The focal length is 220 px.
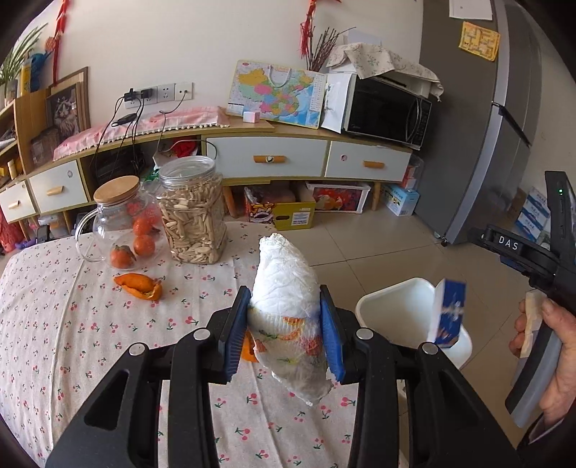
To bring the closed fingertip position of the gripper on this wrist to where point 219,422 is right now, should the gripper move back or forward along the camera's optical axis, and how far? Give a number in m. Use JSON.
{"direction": "forward", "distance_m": 0.034}

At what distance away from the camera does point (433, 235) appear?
1056 mm

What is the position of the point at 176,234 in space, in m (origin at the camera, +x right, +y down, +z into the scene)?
(-0.159, -0.006, 0.303)

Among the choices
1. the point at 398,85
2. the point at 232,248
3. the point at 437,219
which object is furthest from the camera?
the point at 437,219

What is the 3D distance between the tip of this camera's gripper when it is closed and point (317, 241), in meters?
0.80

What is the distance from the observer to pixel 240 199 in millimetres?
950

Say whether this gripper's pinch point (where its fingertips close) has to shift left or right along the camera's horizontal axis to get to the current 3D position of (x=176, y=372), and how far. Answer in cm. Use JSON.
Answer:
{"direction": "left", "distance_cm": 3.3}

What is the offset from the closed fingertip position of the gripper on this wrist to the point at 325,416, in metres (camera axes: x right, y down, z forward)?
(0.047, 0.162, 0.053)

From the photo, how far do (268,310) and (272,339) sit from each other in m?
0.01

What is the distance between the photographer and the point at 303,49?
0.72 meters

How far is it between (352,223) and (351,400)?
3.054 feet

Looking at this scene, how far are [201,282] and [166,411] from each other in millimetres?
193

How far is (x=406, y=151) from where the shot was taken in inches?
36.30

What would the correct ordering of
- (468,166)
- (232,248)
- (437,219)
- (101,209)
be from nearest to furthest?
(101,209)
(232,248)
(468,166)
(437,219)

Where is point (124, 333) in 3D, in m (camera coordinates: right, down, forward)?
(-0.214, 0.128, 0.222)

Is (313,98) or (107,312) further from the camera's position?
(313,98)

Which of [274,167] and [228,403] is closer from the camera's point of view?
[228,403]

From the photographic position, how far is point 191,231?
12.22 inches

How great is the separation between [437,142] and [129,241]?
4.401 ft

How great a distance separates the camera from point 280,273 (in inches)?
4.34

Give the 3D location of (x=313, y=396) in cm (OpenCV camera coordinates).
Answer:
(1.5, 8.1, 9.2)

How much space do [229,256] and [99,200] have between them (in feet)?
0.76

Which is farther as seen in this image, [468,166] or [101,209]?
[468,166]

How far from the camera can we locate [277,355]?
0.09 m

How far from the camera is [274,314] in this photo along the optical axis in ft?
0.32

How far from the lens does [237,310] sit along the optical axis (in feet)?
0.31

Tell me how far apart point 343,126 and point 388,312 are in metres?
0.68
